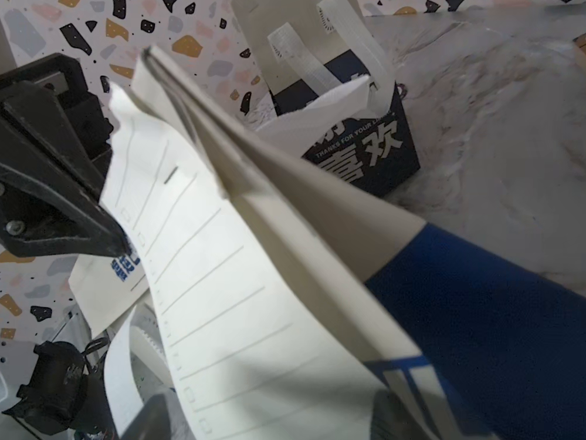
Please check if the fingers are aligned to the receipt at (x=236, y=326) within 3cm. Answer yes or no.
yes
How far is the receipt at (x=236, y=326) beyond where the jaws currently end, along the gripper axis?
1.5cm
